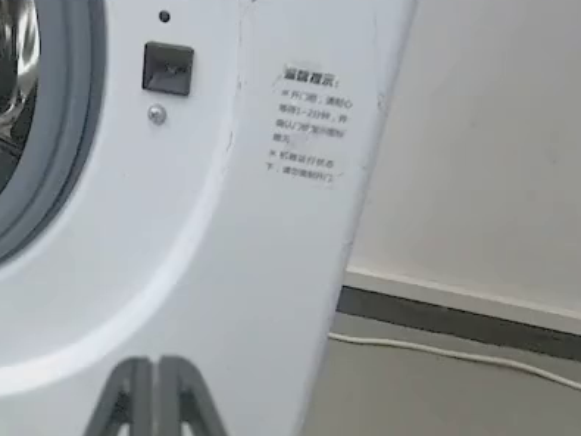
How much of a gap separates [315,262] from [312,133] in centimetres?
6.3

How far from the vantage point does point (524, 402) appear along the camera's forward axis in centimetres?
91.1

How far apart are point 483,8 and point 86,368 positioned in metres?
0.602

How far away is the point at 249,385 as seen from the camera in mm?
390

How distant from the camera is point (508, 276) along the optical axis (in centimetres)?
95.2

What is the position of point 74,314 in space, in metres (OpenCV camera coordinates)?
(-0.126, 0.055, 0.408)

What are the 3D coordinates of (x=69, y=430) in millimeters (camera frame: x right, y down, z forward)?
(-137, 133, 426)

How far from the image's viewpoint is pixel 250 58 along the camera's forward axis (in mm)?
311

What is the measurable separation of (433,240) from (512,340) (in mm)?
172

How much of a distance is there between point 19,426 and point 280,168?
0.253 m

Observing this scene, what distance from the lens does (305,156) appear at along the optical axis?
12.85 inches

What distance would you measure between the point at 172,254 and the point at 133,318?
47 millimetres

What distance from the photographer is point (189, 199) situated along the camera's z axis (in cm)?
36.2

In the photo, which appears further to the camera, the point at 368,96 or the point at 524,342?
the point at 524,342

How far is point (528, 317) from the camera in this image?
3.157ft

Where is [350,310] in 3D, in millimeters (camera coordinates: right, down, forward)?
(79, 124, 997)

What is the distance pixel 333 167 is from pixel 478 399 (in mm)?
656

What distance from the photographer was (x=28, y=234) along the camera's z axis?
0.392 meters

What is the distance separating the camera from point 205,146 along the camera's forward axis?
1.146 ft
